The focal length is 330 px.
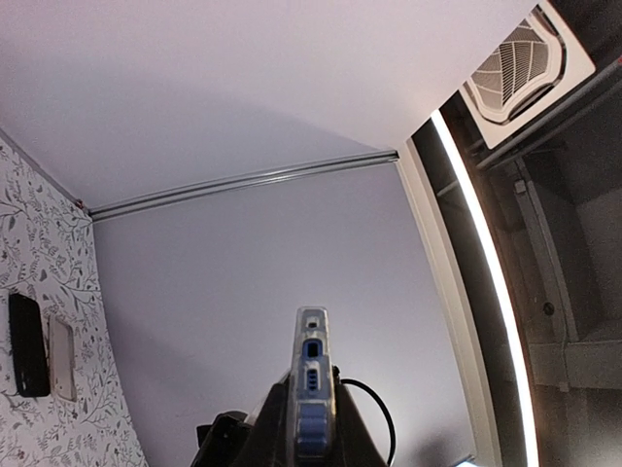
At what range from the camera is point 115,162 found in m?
0.621

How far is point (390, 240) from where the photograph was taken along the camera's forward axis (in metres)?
0.970

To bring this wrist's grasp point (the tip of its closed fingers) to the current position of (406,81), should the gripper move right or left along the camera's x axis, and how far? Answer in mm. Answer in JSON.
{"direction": "right", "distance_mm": 203}

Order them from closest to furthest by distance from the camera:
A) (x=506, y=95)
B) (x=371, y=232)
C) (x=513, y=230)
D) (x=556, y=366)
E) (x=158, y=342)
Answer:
(x=158, y=342) → (x=371, y=232) → (x=506, y=95) → (x=556, y=366) → (x=513, y=230)

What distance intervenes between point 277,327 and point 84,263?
0.510m

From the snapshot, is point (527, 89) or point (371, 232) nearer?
point (371, 232)

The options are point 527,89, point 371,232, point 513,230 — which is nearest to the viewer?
point 371,232

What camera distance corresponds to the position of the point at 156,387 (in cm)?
72.1

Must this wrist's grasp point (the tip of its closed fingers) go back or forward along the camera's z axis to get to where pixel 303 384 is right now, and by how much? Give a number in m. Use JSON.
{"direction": "back", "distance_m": 0.018}

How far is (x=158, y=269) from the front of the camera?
808 millimetres

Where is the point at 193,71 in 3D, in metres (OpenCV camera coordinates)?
(-0.178, -0.245, 0.457)

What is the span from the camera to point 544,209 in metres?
1.964

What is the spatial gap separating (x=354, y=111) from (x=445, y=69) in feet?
0.726

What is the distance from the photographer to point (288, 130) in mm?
712

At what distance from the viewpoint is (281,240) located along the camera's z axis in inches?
35.52

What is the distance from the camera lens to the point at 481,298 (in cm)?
256.6

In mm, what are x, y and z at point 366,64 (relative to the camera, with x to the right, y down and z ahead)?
(107, -297, 543)

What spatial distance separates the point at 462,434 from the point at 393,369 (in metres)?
0.361

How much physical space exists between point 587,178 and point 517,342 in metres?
1.351

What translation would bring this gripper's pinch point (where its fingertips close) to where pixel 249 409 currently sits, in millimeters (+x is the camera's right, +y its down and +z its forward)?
(-151, 412, 667)

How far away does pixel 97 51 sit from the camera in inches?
13.53

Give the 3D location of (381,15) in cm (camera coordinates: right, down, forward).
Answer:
(11.4, -33.0, 43.1)

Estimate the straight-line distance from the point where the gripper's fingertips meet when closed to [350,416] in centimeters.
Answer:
2.7

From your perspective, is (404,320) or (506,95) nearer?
(404,320)

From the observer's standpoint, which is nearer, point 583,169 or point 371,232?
point 371,232

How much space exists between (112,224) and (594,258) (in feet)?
9.886

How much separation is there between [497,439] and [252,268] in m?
2.872
